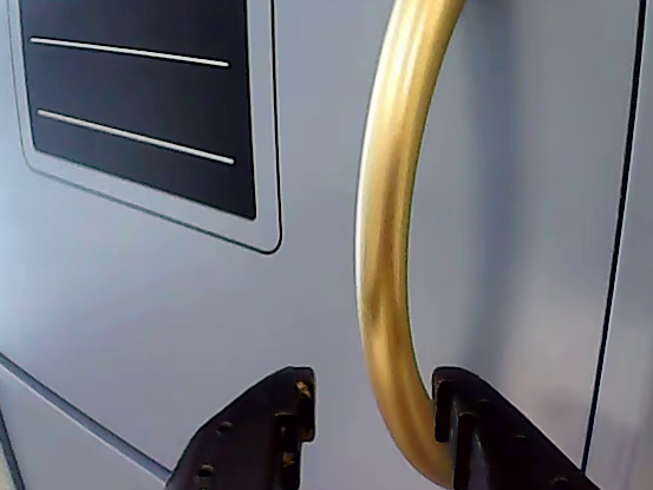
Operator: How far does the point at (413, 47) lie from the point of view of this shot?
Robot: about 13.4 cm
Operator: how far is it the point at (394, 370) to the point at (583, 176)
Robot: about 5.2 cm
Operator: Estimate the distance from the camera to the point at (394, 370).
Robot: about 15.1 cm
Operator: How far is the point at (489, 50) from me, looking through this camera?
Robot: about 15.0 cm
